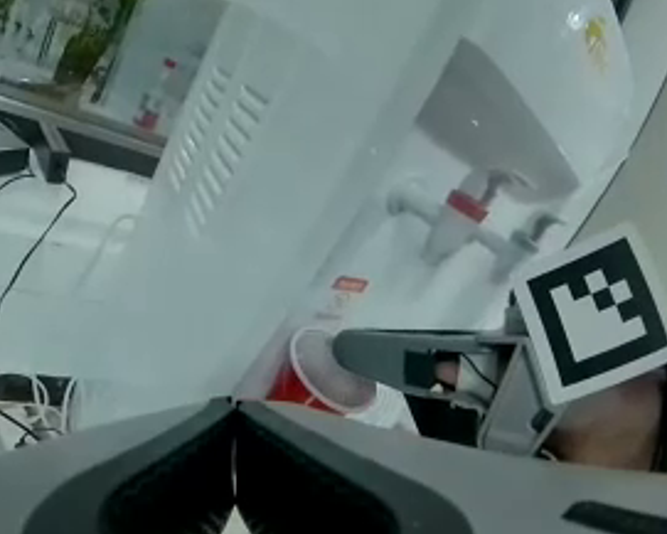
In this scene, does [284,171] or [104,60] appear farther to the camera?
[104,60]

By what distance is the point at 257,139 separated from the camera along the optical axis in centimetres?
23.0

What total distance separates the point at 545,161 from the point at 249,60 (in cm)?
24.3

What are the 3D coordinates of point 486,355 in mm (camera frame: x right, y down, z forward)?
(83, 48, 203)

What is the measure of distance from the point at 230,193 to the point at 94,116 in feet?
2.259

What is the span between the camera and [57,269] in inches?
15.93

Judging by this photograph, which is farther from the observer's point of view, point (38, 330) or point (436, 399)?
point (38, 330)

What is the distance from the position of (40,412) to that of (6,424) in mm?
67

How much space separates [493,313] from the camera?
1.296ft

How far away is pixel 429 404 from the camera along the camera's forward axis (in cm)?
25.1

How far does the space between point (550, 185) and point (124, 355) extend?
451 mm

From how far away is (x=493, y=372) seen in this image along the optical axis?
0.658ft

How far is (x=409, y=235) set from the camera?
0.289 metres

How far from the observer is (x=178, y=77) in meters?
0.797

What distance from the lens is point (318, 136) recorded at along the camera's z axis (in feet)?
0.612

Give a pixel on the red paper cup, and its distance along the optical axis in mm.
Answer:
(308, 372), 267 mm

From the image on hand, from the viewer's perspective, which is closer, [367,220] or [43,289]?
[367,220]

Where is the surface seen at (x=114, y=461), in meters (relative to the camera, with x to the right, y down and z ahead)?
(-0.042, 0.041, 0.062)
